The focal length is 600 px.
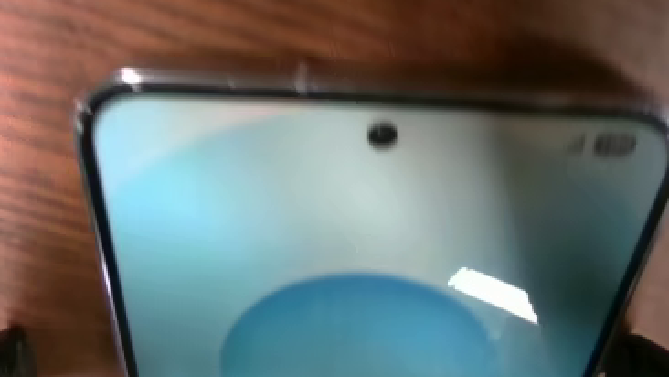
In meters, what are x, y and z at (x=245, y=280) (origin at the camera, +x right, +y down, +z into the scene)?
(-0.013, 0.013, 0.087)

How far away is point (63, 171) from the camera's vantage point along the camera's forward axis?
80mm

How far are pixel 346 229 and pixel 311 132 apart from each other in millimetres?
16

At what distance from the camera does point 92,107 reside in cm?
7.4

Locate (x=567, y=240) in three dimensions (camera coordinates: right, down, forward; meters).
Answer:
(0.033, 0.007, 0.084)

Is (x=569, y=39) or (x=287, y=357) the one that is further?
(x=287, y=357)

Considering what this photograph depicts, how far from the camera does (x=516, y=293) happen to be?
8.9cm

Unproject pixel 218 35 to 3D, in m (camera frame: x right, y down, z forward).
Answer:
(-0.014, -0.018, 0.070)

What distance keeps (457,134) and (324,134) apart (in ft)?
0.055

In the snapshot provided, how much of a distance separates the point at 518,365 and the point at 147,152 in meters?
0.067

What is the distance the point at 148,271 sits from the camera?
8.6cm

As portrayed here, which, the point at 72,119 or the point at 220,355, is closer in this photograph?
the point at 72,119

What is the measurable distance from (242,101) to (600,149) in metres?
0.046

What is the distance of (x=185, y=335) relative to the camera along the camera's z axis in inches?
3.69

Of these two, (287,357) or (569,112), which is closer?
(569,112)

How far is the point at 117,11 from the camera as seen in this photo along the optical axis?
68mm

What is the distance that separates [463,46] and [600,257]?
0.126 ft

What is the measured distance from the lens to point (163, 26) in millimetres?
69

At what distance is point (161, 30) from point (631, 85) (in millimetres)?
58

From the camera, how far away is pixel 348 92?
2.90 inches

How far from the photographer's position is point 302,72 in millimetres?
72
